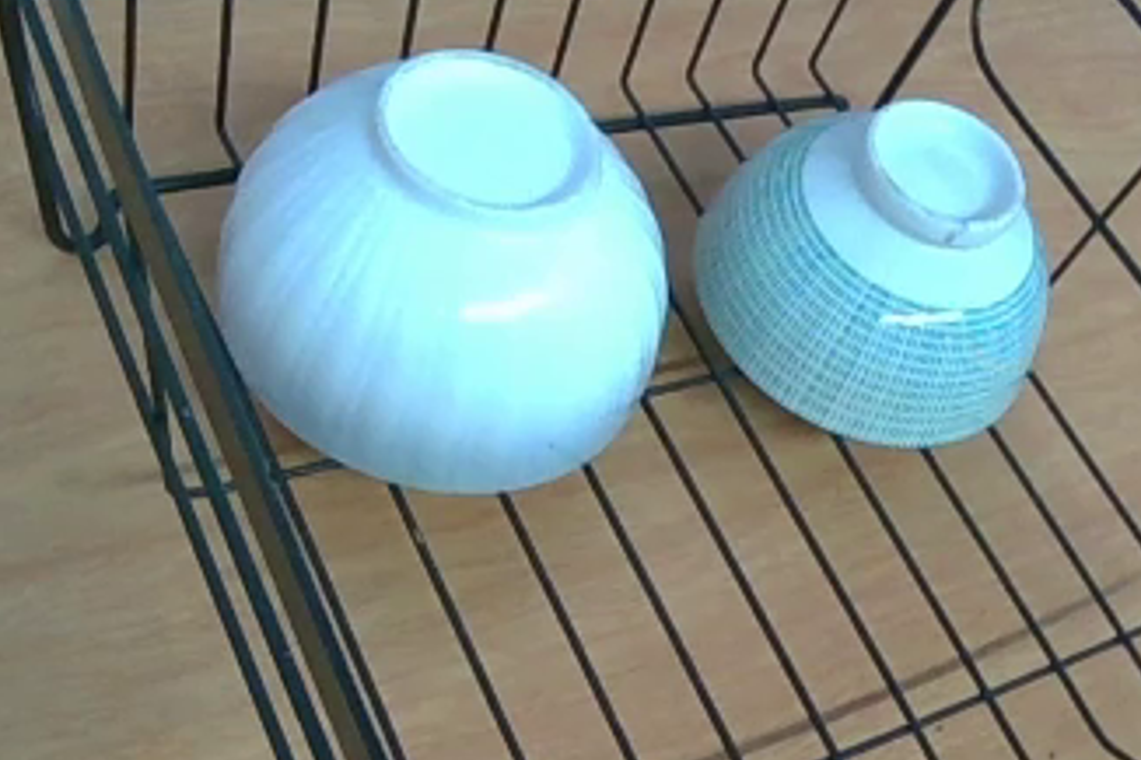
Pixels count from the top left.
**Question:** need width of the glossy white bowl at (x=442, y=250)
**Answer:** 10.9 centimetres

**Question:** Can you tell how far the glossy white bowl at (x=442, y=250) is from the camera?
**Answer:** 31.2 centimetres

